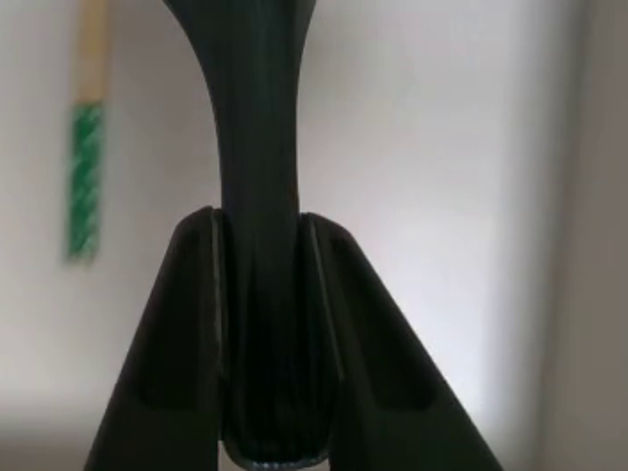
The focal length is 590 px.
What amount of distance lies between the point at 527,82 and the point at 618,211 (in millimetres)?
72

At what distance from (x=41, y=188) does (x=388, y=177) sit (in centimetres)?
16.5

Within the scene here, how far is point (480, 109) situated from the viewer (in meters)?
0.282

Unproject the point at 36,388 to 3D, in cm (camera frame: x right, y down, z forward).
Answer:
(-14.1, 7.8, 27.6)

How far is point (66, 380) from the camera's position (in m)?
0.278

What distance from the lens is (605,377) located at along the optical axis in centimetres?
24.8

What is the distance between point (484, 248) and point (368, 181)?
0.066m

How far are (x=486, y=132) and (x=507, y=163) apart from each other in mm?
17

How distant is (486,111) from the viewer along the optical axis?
28.3cm

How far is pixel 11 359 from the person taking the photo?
0.272 meters

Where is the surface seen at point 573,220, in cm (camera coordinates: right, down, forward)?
(11.2, -0.6, 27.7)

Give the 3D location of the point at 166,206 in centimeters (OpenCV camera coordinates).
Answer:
(-7.0, -1.4, 27.0)

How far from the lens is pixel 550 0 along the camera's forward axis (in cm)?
27.3

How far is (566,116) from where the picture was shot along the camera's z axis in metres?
0.280

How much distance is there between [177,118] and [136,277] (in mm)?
80

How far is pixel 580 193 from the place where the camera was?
27.3cm

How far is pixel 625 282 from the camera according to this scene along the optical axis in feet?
0.787

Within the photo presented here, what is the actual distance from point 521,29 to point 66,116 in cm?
20.9
